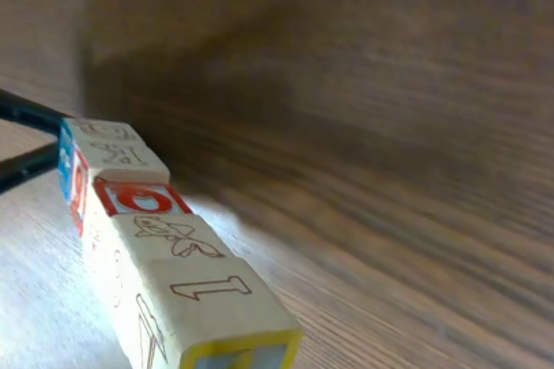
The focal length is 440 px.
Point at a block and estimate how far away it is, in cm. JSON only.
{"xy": [204, 323], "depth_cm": 9.3}
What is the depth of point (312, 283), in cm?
16.0
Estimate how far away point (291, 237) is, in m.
0.162
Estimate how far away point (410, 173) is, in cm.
13.0
